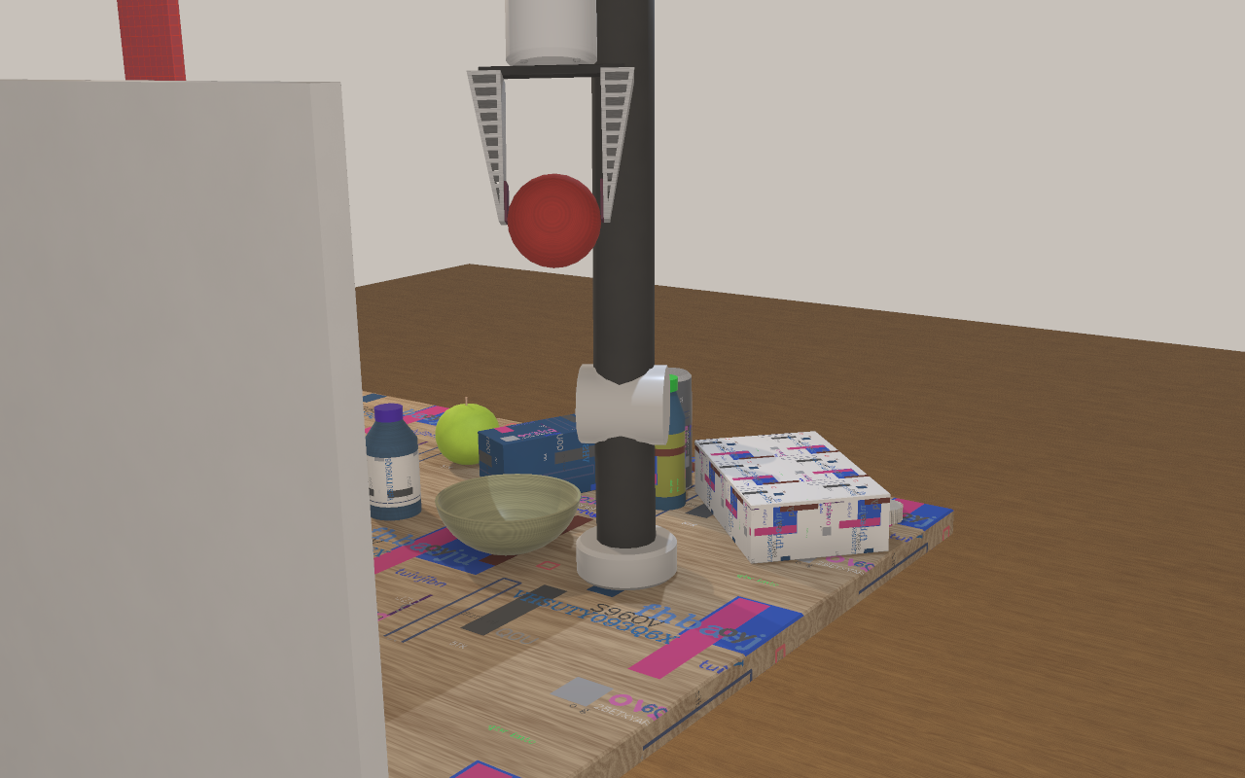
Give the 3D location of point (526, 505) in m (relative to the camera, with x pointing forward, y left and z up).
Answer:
(1.407, 0.100, -0.122)

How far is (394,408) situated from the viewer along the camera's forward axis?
142.0cm

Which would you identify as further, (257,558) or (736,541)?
(736,541)

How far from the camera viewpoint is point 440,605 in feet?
3.983

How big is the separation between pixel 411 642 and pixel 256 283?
0.509m

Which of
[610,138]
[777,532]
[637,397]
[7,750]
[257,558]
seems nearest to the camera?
[257,558]

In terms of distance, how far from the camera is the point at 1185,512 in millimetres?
3577

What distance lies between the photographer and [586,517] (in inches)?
56.24

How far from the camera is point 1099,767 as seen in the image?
2352 millimetres

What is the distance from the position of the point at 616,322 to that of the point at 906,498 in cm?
267.2

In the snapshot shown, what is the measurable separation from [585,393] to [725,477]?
0.229 metres

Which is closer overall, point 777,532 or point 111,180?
point 111,180

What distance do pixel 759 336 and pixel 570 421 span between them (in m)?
4.283

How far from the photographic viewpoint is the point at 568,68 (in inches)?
34.32

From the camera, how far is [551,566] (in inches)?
51.13

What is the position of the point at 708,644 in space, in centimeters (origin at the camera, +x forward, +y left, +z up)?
(112.7, -7.2, -21.4)

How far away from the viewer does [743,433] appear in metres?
4.363

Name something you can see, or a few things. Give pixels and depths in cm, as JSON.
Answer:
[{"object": "box", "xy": [791, 497], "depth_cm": 129.9}]
